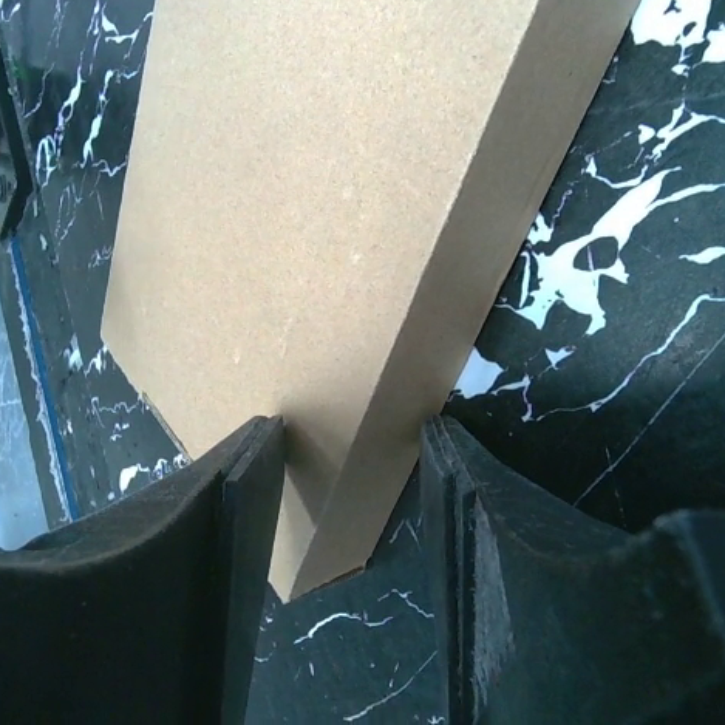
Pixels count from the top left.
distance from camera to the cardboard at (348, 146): 12.8 cm.
